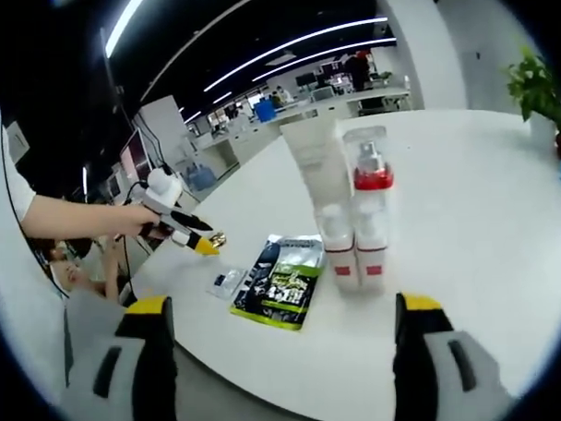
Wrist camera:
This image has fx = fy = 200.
Between the surface at (263, 157) and the green-and-black sachet at (283, 280), the lens is nearest to the green-and-black sachet at (283, 280).
Out of the red-collared pump bottle at (369, 209) and the white tube at (319, 190), closest to the camera is the red-collared pump bottle.
Of the surface at (361, 338) and the surface at (254, 58), the shallower in depth is the surface at (361, 338).
Comparing the surface at (345, 172) and the surface at (268, 147), the more distant object is the surface at (268, 147).
Out of the surface at (259, 192) and the surface at (430, 203), the one further from the camera is the surface at (259, 192).
The distance of the white tube at (319, 190) from the green-and-black sachet at (283, 280) is about 0.14 metres.
